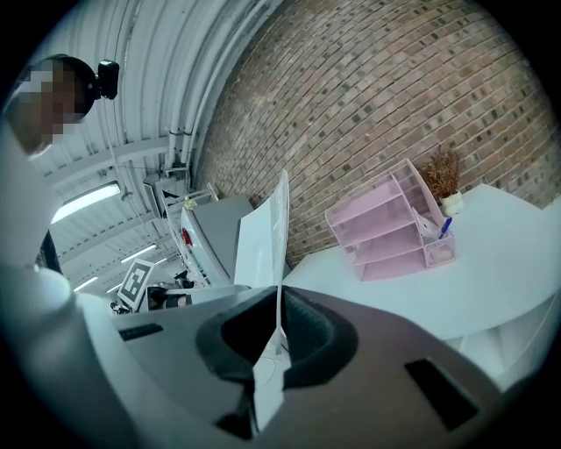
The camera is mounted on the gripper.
[request] What's the distance to the spot at pixel (387, 197) from the camera position?
[reply] 28.6 cm.
[request] Estimate the distance from the camera to the spot at pixel (191, 181).
[reply] 211.4 cm.
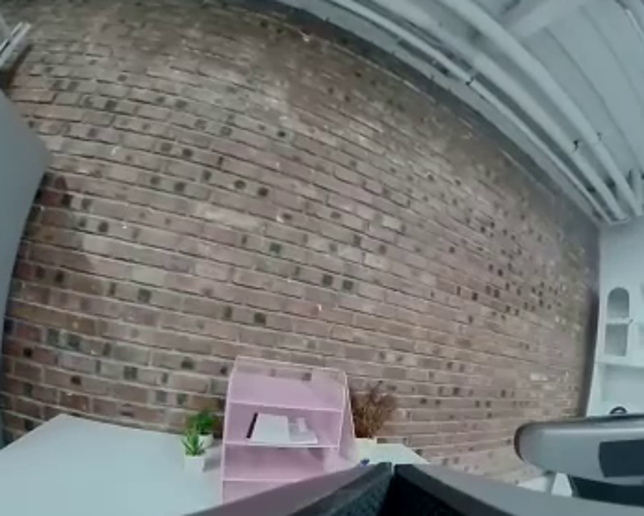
[request] What's the distance to the spot at pixel (602, 344) from the camera position?
[reply] 134.2 cm.
[request] Estimate the distance from the camera to the spot at pixel (427, 381).
[reply] 102.5 cm.
